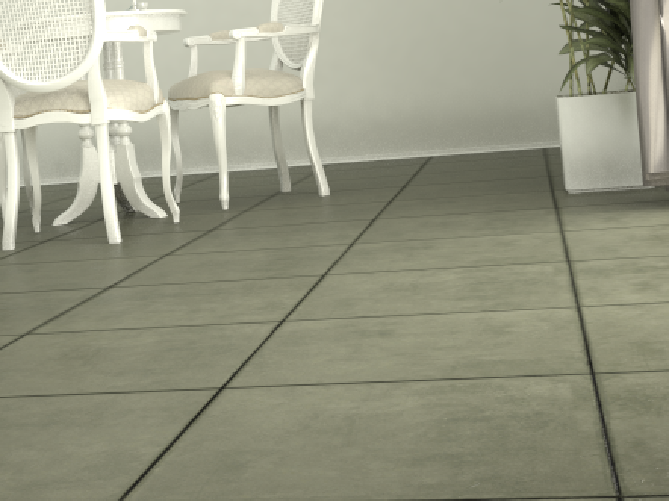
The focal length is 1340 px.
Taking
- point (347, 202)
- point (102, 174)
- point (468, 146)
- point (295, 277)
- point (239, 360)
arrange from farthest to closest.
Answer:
point (468, 146), point (347, 202), point (102, 174), point (295, 277), point (239, 360)

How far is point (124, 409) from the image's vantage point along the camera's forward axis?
2244 mm

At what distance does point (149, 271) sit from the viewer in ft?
12.6

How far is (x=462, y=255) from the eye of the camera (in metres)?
3.68

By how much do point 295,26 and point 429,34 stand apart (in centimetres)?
210

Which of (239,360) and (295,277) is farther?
(295,277)

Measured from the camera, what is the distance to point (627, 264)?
10.9ft

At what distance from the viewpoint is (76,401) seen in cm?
232

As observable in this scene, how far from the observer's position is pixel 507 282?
3.19 meters

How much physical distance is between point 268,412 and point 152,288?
4.69ft

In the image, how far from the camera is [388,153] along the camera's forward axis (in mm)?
7634

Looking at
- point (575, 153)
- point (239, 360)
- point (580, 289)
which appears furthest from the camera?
point (575, 153)

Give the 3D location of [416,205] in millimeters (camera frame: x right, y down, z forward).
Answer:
(307, -172, 5054)

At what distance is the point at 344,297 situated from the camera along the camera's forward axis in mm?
3158

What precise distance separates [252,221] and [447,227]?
923 mm

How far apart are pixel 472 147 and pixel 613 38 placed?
2597 millimetres

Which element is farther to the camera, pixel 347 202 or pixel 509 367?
pixel 347 202

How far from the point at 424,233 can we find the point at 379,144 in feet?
11.4

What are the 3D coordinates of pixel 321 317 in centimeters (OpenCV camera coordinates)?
(-3, 14, 293)

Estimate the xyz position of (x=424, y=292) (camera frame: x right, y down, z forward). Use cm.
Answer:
(20, 9, 313)

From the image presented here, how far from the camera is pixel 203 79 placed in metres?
5.54

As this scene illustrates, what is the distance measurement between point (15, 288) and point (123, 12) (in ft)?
5.51

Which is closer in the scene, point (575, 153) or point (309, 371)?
point (309, 371)
